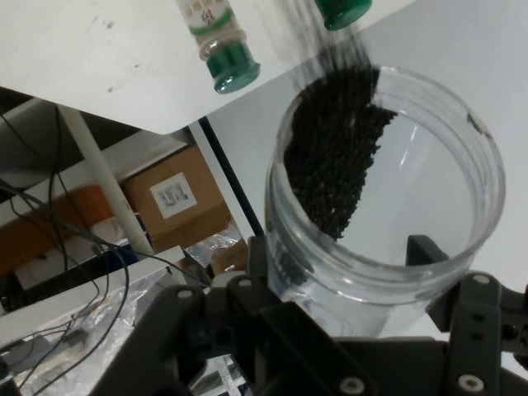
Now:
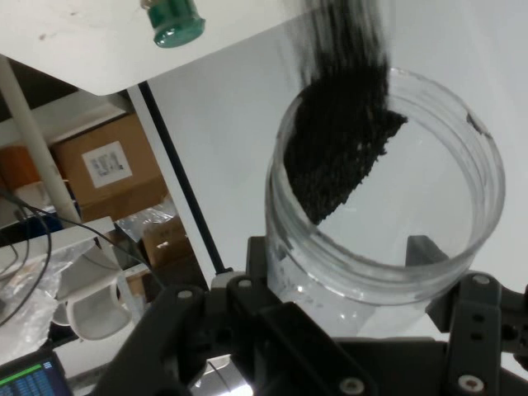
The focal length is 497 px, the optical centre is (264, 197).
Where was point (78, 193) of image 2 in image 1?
[149, 224]
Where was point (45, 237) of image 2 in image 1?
[123, 270]
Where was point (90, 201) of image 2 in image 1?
[160, 232]
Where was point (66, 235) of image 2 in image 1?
[141, 267]
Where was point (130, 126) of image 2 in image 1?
[192, 157]
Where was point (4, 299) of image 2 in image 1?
[86, 329]
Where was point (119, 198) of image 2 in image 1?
[186, 226]
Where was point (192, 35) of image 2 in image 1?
[249, 80]
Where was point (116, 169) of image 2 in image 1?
[182, 199]
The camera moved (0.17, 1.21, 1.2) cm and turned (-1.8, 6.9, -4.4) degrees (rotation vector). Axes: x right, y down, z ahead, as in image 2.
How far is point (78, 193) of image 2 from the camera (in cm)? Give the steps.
Same point in image 1: (149, 224)
Lens distortion: small
Without the rotation = (149, 224) rotated by (1.8, -6.9, 4.4) degrees = (83, 197)
Disparity in x = 83 - 78 = 5 px, too small to triangulate
Depth by eye ≈ 129.1 cm
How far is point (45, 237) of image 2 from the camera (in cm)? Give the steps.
Same point in image 1: (123, 270)
Lens distortion: small
Without the rotation = (123, 270) rotated by (1.8, -6.9, 4.4) degrees = (52, 243)
Disparity in x = 52 - 45 = 7 px, too small to triangulate
Depth by eye ≈ 86.4 cm
